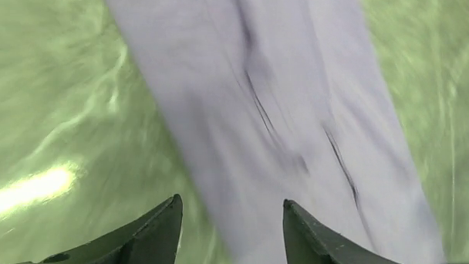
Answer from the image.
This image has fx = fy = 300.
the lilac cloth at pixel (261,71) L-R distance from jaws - right by 21mm
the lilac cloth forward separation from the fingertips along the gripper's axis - 181mm
